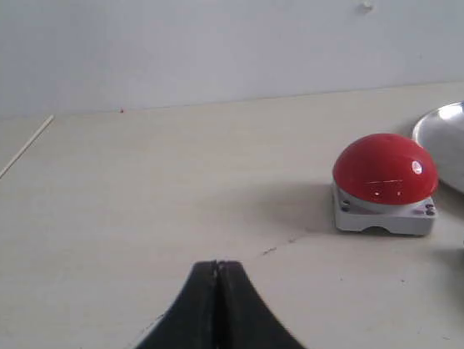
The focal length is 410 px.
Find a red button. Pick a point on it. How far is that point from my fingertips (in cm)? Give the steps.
Where the fingertips would meet: pixel (220, 291), depth ~ 12.0 cm
Red button: pixel (385, 169), depth ~ 36.0 cm
Ahead = object depth - fingertip depth = 36.0 - 12.0 = 24.0 cm
Right of the fingertips ~ 14.7 cm
Down from the fingertips ~ -4.3 cm
Total distance = sqrt(ahead**2 + right**2 + down**2) = sqrt(24.0**2 + 14.7**2 + (-4.3)**2) = 28.5 cm
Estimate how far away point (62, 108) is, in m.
0.702
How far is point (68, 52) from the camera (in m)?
0.641
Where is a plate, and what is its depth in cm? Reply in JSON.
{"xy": [454, 138], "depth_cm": 49.6}
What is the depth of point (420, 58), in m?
0.622
